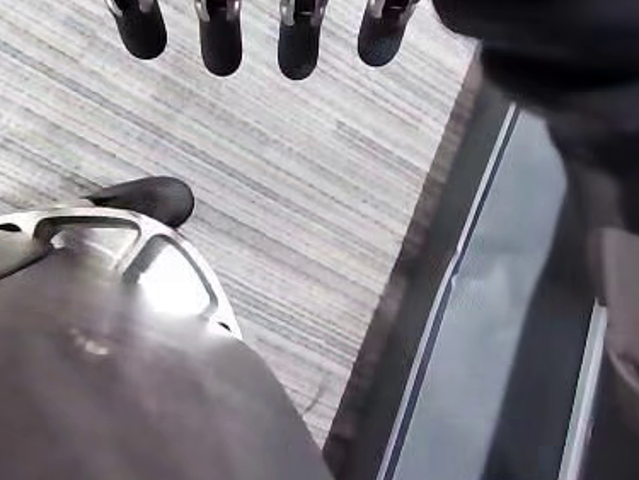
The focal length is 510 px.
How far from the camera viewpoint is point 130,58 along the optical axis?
56.3cm

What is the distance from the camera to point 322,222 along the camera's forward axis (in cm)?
64.3

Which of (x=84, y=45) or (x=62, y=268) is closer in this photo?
(x=62, y=268)

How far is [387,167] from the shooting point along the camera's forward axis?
68.0 centimetres

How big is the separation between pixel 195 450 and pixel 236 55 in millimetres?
118

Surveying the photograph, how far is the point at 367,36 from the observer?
15.9cm

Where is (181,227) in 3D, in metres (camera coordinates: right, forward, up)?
(-0.157, 0.580, 0.015)

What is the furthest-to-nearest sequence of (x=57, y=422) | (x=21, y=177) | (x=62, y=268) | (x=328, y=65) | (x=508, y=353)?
1. (x=328, y=65)
2. (x=508, y=353)
3. (x=21, y=177)
4. (x=62, y=268)
5. (x=57, y=422)

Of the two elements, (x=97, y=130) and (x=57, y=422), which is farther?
(x=97, y=130)

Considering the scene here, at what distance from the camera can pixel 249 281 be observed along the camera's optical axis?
60.4 centimetres

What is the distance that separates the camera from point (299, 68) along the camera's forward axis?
0.17m

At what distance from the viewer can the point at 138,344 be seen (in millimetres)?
140

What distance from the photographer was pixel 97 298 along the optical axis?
0.525ft

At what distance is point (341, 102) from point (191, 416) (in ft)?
1.92

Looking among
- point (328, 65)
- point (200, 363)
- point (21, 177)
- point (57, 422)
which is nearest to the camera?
point (57, 422)

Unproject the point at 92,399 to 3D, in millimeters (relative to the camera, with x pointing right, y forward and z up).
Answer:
(-48, 111, -34)

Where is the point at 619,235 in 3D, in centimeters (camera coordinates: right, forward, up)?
(4.3, 7.9, 0.1)

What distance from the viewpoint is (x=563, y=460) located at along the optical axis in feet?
1.91

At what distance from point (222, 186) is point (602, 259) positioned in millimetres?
542

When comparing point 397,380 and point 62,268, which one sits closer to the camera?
point 62,268

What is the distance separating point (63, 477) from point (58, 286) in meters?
0.08

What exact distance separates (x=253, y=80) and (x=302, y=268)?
238mm

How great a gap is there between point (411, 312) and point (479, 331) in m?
0.08
